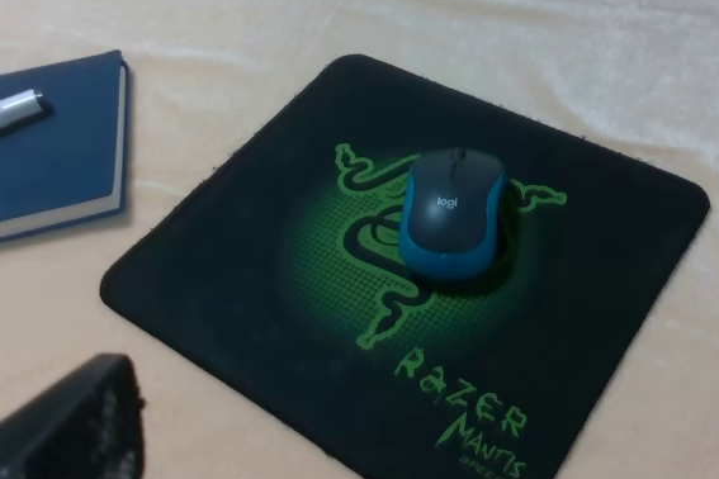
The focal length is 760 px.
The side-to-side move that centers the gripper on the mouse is 1.0 in right.
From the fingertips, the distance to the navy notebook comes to 17.4 in.
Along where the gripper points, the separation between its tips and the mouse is 11.8 in.
